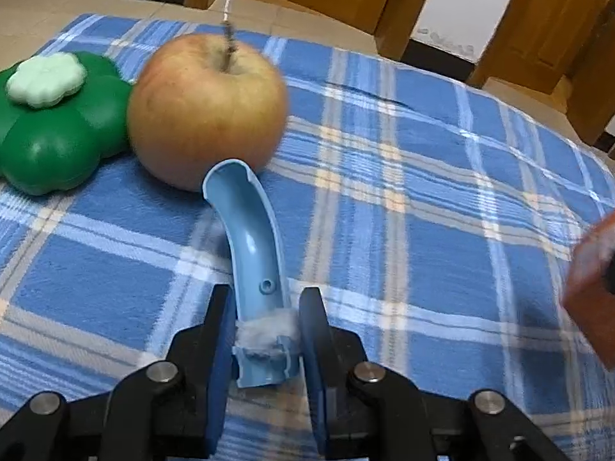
Prompt: If one sentence says the apple is not left of centre and another says the apple is not right of centre, which sentence is wrong, the first or the second?
Response: the first

Prompt: Which side of centre would the apple appear on in a copy of this photo wrongly mirrored left-to-right twice, left or right?
Response: left

